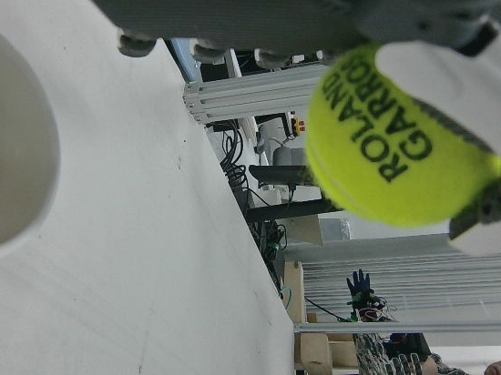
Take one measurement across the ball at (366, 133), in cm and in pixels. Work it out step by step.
Actual span ≈ 6.1 cm
Opposite edges: (317, 88), (454, 215)
Apparent span = sqrt((454 - 317)^2 + (215 - 88)^2) = 187 px
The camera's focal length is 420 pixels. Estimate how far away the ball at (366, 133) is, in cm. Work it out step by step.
Depth = focal length * actual span / apparent span = 420 * 6.1 / 187 = 13.7 cm
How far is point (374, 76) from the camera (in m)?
0.122
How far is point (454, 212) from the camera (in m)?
0.136
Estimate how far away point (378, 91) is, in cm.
12.4
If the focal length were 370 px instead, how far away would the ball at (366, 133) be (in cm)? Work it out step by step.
Depth = focal length * actual span / apparent span = 370 * 6.1 / 187 = 12.1 cm
